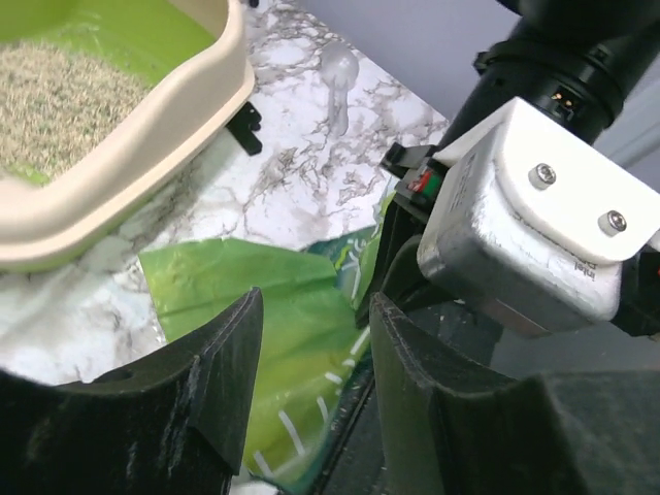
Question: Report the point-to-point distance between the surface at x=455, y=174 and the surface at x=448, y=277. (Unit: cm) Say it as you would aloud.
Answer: Three centimetres

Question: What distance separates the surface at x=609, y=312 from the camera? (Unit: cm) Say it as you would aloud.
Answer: Nine centimetres

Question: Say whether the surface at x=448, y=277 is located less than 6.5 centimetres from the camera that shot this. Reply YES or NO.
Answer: NO

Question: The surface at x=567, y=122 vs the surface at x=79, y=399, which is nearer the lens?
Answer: The surface at x=79, y=399

